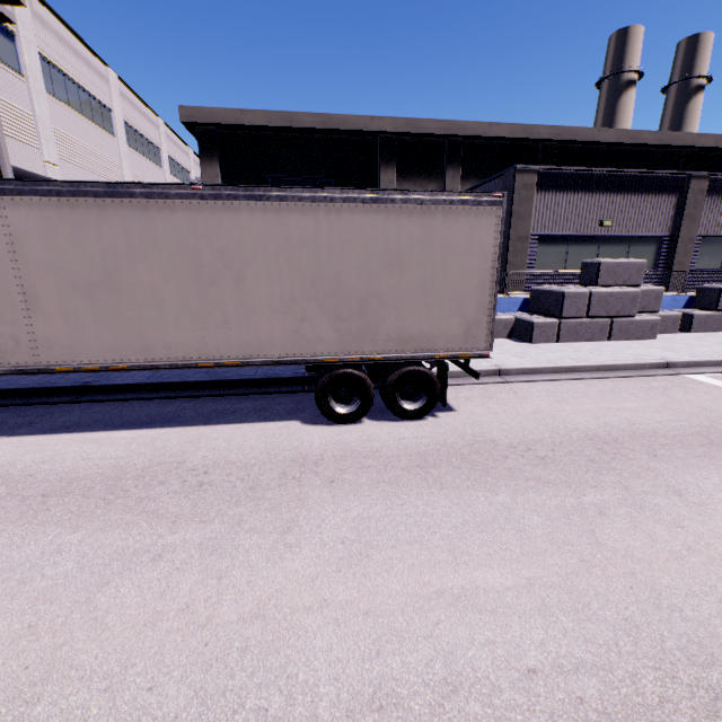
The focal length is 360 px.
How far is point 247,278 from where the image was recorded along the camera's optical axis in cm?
583

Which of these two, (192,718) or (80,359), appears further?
(80,359)

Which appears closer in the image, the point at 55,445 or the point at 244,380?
the point at 55,445

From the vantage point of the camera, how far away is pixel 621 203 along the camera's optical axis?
15.5 m

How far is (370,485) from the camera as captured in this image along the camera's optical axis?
4875 millimetres

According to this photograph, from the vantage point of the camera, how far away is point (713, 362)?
10320 millimetres

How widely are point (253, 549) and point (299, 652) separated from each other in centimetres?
123

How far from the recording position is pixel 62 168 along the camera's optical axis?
18.5m

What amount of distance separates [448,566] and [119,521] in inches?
147

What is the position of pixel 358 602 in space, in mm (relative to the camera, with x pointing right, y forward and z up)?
(-25, 3174, -2127)

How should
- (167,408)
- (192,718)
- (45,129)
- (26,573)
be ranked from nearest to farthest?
(192,718) → (26,573) → (167,408) → (45,129)

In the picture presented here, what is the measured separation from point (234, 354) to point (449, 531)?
168 inches

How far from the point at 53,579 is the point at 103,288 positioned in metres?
4.01

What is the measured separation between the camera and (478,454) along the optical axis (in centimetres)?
569

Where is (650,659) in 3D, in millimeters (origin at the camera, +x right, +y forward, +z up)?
(2176, 2715, -2244)

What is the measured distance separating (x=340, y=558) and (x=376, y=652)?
97 cm

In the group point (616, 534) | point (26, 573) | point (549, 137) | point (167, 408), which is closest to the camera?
point (26, 573)

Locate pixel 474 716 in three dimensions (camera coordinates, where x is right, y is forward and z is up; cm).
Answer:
(74, 237, -234)

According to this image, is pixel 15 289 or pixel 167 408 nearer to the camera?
pixel 15 289

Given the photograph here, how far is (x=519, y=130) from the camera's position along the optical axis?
21109 millimetres

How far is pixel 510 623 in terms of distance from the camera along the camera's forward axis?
2990mm

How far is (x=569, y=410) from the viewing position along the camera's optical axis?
7.43 meters

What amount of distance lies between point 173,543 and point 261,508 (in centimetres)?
98
